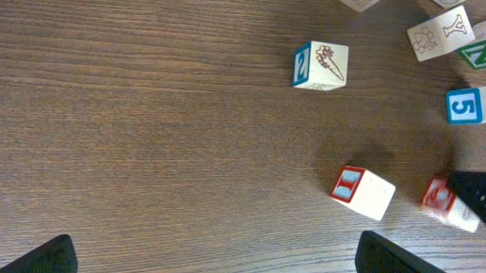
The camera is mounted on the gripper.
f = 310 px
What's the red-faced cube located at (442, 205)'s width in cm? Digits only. 2.4
